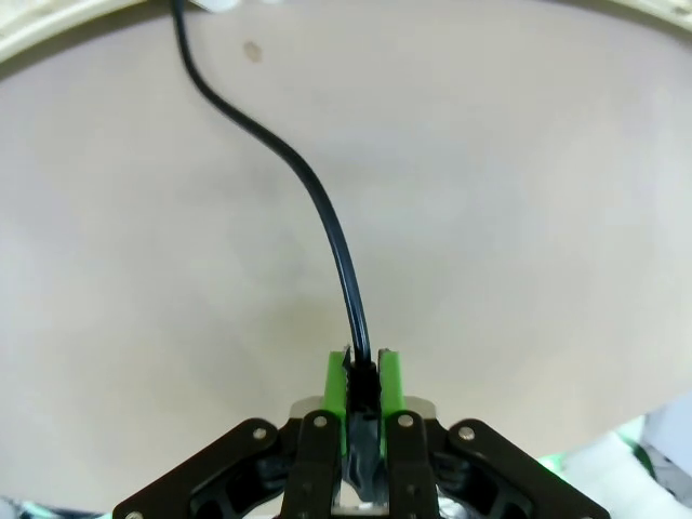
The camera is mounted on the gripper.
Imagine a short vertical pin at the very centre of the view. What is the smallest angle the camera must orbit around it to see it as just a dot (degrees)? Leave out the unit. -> 11
